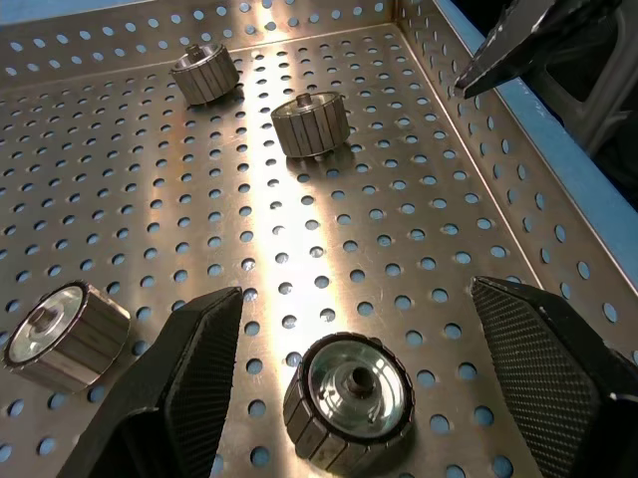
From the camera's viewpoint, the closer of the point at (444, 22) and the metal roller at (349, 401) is the metal roller at (349, 401).
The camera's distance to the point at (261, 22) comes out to 28.7 centimetres.
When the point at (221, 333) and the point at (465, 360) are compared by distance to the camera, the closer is the point at (221, 333).
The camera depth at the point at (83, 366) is 14.3 centimetres.
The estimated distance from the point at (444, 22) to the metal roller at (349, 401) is 19.8 centimetres.
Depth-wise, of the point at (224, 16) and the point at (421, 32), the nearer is the point at (421, 32).
